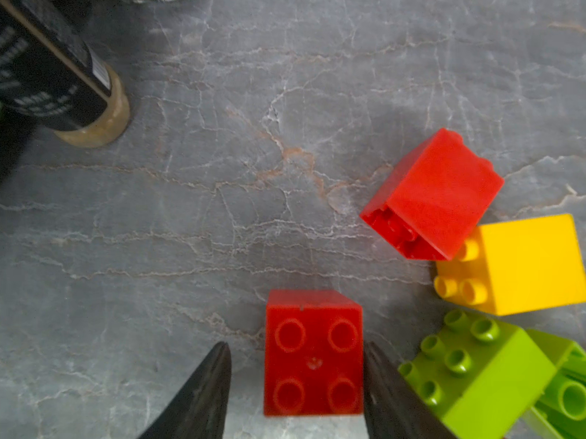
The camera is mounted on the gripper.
- Would pushing the square red lego brick located at (313, 353) to the right, as seen from the camera, move it toward the tipped red brick located at (437, 194)?
= yes
- Sweeping the square red lego brick located at (313, 353) farther from the tipped red brick located at (437, 194): fingers go on which side of the square red lego brick located at (313, 353), left or right, in the camera view?
= right
- Trimming the picture strip by strip from its top, does the square red lego brick located at (313, 353) survive longer than the tipped red brick located at (437, 194)?
= yes
